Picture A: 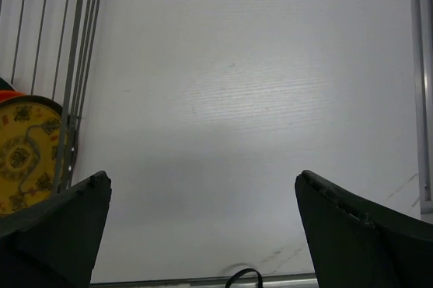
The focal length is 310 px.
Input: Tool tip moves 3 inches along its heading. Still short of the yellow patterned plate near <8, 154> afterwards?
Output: Yep
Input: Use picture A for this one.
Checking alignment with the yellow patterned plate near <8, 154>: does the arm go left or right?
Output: left
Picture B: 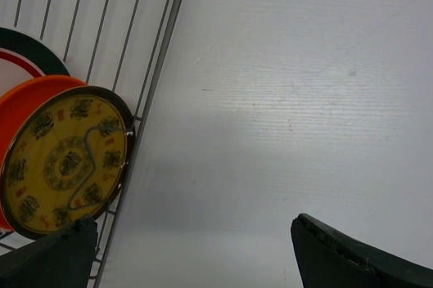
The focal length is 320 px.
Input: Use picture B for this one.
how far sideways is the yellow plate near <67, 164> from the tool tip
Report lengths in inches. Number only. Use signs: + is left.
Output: 4.7
